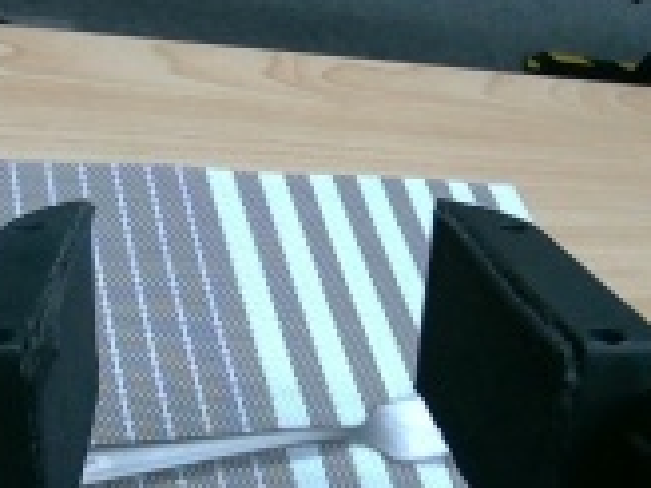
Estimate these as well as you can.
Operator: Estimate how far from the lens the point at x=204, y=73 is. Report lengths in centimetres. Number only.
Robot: 38.3
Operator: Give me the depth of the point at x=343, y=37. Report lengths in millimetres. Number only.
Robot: 1668
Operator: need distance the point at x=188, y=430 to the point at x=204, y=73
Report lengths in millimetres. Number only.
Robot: 179
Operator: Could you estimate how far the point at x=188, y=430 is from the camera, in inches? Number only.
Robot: 10.5
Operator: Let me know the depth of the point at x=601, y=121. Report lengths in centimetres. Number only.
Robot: 48.1
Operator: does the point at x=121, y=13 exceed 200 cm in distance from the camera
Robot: no
